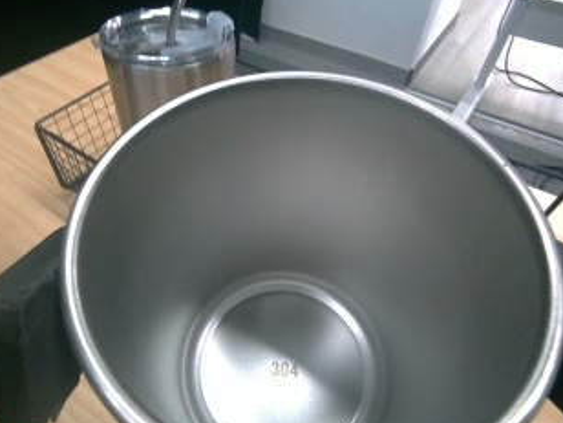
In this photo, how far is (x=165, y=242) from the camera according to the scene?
0.09 m

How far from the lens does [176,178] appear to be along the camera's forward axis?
8.8cm

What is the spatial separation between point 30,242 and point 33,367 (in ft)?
1.07

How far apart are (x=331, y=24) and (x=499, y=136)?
2.816ft

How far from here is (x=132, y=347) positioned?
3.08 inches

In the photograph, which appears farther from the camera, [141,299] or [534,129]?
[534,129]

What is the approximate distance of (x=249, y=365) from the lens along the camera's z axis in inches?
4.04

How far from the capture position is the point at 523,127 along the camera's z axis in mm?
1652

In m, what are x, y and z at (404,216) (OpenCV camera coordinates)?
(0.029, 0.001, 0.095)

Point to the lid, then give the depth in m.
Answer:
(194, 41), 0.252 m

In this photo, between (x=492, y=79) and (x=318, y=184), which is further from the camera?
(x=492, y=79)

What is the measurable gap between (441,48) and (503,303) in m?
2.29

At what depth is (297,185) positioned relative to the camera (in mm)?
101

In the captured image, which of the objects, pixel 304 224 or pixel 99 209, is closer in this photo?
pixel 99 209

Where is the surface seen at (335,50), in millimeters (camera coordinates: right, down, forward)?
(249, -753, 1871)

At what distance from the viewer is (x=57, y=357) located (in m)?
0.07

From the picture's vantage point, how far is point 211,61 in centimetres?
24.7

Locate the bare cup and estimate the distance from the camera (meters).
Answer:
(309, 266), 0.115 meters

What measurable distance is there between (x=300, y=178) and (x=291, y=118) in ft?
0.05
